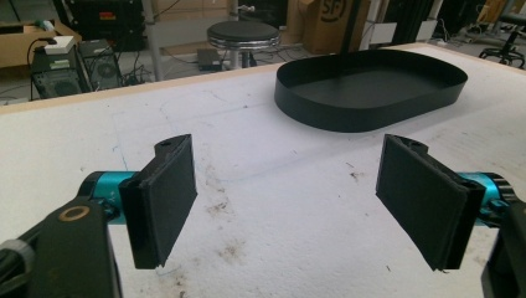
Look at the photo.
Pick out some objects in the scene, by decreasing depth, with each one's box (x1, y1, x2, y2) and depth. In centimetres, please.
1. brown cardboard box: [280, 0, 305, 45], 271.4 cm
2. brown cardboard box: [300, 0, 370, 55], 244.8 cm
3. black computer tower: [65, 0, 145, 52], 223.4 cm
4. black computer tower: [78, 40, 122, 91], 141.3 cm
5. black computer tower: [31, 47, 91, 99], 117.3 cm
6. round black stool: [207, 21, 280, 68], 107.7 cm
7. black oval tray: [274, 50, 468, 133], 39.8 cm

